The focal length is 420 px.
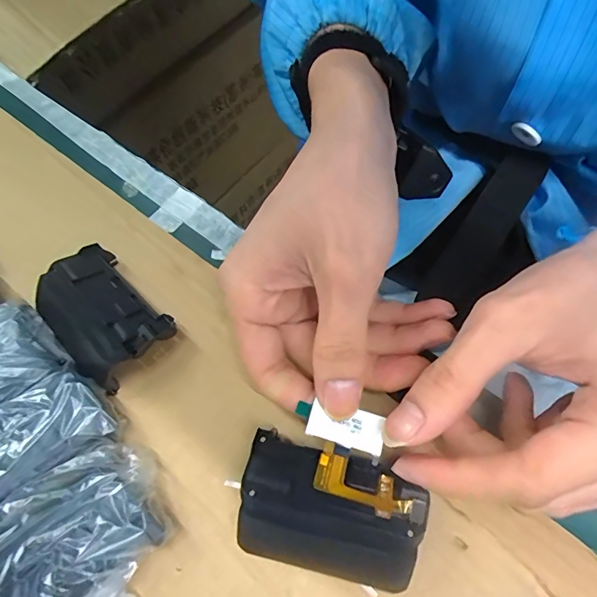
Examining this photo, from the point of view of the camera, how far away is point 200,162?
73.8 cm

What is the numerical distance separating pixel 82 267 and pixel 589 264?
9.21 inches

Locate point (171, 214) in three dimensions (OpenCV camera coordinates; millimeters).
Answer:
(-80, -53, 266)

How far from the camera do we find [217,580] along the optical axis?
17.2cm

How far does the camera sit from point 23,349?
195 millimetres

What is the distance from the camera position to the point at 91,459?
0.570 ft

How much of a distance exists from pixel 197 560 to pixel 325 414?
0.080 metres

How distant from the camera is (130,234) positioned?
0.259m

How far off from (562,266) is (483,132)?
6.60 inches

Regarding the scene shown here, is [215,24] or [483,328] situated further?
[215,24]

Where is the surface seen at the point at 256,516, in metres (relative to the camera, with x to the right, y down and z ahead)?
(-0.016, 0.084, 0.163)

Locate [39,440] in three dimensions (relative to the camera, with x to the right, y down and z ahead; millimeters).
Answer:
(-109, 60, 180)

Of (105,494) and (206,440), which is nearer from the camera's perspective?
(105,494)

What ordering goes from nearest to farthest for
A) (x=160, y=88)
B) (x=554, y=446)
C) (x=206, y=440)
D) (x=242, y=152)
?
(x=554, y=446), (x=206, y=440), (x=160, y=88), (x=242, y=152)

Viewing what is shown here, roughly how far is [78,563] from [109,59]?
56.4 centimetres

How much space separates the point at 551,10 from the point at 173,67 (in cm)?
53.1

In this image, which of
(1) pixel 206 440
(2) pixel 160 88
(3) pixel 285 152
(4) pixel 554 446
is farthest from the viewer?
(3) pixel 285 152

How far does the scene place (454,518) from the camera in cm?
17.7

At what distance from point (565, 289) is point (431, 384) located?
0.198 feet

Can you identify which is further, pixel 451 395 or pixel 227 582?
pixel 227 582

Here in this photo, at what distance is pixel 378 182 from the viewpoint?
165mm

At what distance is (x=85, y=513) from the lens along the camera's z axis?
0.163m

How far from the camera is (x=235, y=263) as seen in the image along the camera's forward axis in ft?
0.581
